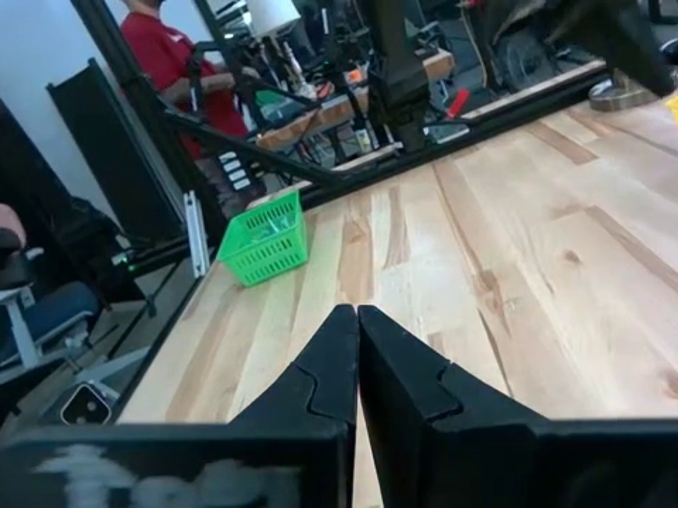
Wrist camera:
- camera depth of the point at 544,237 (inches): 16
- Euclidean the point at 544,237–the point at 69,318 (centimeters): 206
